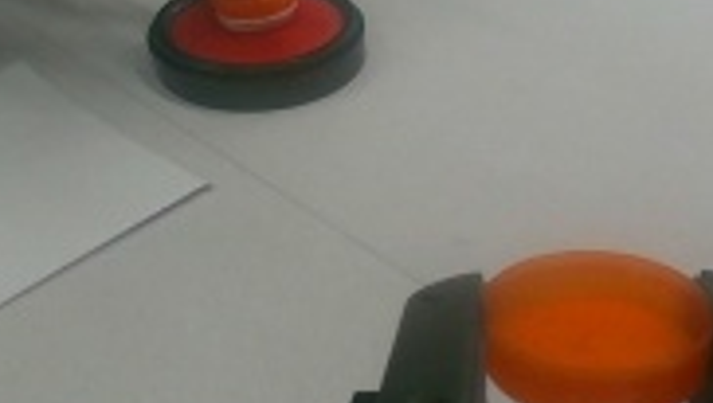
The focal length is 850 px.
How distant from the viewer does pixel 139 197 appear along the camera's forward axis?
0.808 feet

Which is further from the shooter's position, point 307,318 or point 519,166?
point 519,166

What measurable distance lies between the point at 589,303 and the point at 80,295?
0.529 ft

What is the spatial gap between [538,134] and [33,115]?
0.152 m

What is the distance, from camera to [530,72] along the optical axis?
288 mm

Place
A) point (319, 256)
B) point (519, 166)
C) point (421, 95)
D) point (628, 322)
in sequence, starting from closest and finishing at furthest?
1. point (628, 322)
2. point (319, 256)
3. point (519, 166)
4. point (421, 95)

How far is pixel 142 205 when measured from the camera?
0.797ft

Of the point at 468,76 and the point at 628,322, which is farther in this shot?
the point at 468,76

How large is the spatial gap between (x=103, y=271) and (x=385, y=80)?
11.2 centimetres

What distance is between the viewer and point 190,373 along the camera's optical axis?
194 mm

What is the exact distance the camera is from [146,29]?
1.052 feet

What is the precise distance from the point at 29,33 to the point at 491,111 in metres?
0.162

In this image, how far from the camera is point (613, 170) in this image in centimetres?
24.2

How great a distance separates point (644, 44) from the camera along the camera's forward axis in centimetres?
29.8

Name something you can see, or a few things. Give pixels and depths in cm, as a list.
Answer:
- flat orange disc (597, 334): 7.8 cm
- orange knob (248, 1): 28.7 cm

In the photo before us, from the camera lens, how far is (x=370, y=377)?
7.43 inches

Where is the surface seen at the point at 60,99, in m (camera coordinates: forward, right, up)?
(0.288, -0.089, 0.030)

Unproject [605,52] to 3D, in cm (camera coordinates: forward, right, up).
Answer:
(29.5, 8.7, 5.2)
